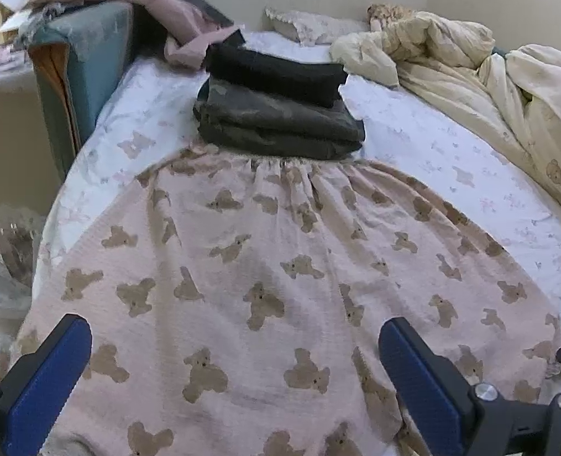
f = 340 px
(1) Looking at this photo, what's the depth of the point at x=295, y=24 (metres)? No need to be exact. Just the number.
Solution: 1.35
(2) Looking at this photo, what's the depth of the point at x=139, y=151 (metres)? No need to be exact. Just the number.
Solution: 0.51
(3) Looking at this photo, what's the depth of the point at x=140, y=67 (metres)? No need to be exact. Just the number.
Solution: 0.80
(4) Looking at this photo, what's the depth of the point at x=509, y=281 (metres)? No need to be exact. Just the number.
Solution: 0.42
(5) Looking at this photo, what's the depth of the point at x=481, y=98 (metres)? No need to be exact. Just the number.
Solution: 0.86
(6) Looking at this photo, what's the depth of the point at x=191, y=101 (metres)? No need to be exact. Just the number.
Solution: 0.67
